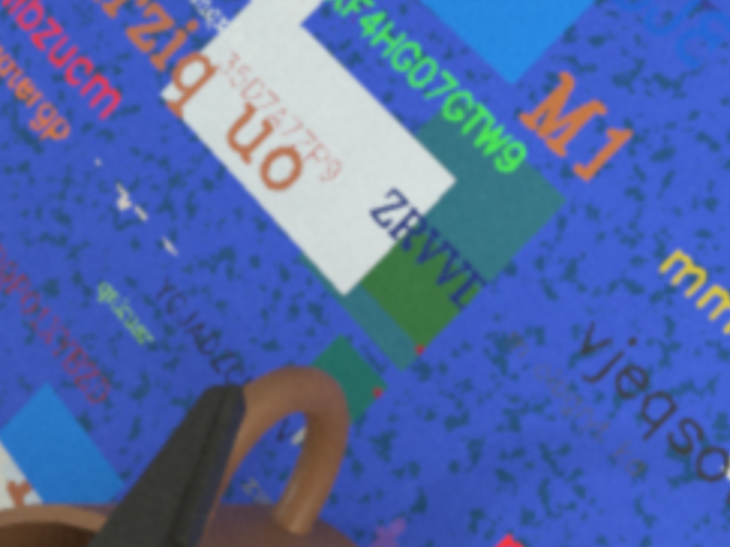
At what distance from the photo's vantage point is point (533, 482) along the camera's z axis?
277 mm

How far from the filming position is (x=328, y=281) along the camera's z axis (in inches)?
12.17

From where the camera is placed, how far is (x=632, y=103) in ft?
0.934

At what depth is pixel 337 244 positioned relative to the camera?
0.310 metres

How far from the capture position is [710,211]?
0.271 m
